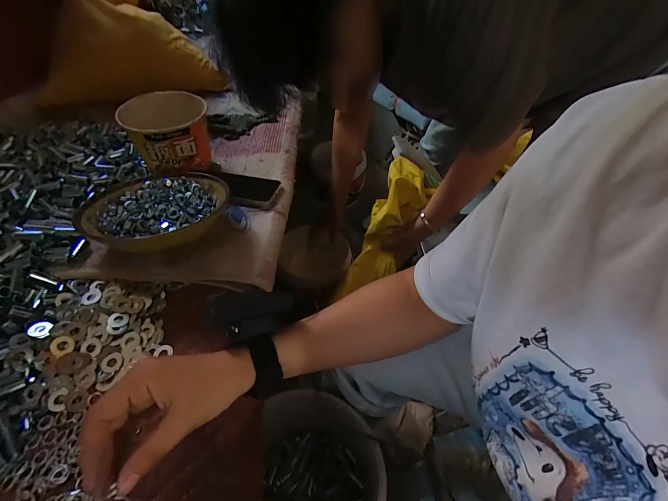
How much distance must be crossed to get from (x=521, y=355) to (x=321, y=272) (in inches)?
26.70

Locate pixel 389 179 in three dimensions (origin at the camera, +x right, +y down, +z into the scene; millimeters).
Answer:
(113, -142, 674)

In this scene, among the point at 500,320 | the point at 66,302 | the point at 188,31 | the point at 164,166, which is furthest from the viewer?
the point at 188,31

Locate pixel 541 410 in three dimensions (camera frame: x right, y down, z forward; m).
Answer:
(0.154, 0.119, 0.248)

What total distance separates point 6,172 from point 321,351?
57.7 cm

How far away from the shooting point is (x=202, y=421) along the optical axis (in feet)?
0.810

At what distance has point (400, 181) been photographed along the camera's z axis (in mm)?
654

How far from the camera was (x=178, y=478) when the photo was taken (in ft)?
1.001

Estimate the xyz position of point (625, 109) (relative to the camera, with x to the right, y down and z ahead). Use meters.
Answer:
(0.164, -0.079, 0.188)

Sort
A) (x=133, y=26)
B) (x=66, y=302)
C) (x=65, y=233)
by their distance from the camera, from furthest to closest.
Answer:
(x=133, y=26) → (x=65, y=233) → (x=66, y=302)

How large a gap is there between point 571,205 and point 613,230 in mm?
25

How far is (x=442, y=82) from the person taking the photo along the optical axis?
456mm

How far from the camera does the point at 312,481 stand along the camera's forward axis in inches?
25.55

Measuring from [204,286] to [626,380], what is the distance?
421 millimetres

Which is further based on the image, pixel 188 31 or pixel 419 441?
pixel 188 31

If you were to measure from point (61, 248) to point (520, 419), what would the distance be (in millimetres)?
567

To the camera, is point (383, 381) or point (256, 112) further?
point (256, 112)

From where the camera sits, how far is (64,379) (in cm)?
35.6

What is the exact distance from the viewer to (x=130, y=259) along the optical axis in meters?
0.431

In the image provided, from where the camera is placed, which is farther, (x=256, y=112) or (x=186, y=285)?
(x=256, y=112)

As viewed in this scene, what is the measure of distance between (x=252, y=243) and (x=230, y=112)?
50.4 centimetres

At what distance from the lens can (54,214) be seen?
488 millimetres

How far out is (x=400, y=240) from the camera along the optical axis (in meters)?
0.685
